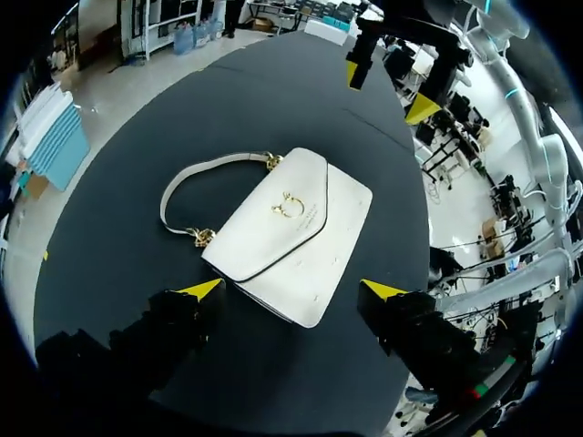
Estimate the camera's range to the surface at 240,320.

roughly 19.7 centimetres

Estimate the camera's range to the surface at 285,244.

roughly 19.1 centimetres

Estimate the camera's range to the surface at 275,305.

roughly 16.5 centimetres

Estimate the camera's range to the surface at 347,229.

roughly 22.2 centimetres

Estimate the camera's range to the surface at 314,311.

roughly 17.1 centimetres

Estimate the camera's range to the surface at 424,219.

roughly 37.2 centimetres

